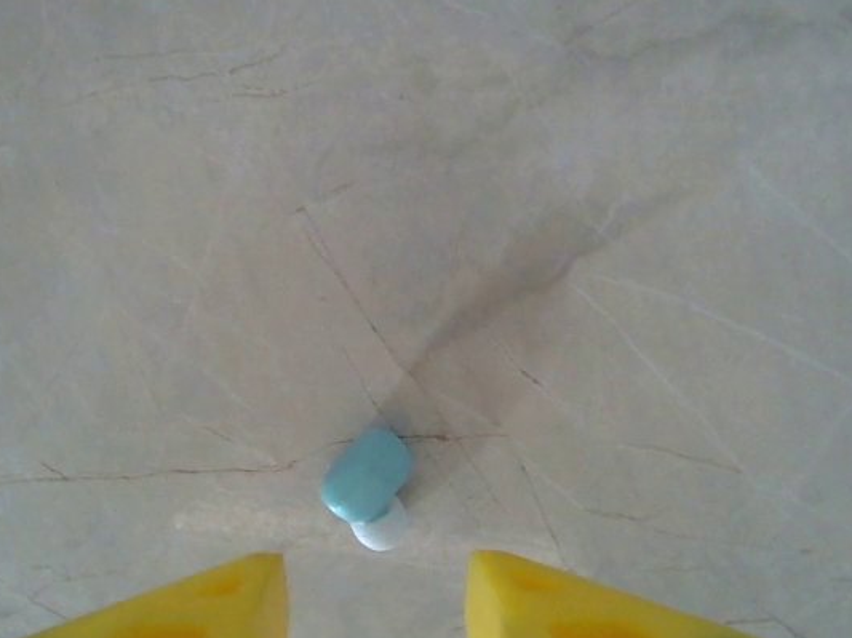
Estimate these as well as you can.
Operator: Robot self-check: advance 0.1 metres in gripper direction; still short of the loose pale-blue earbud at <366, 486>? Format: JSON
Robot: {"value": false}
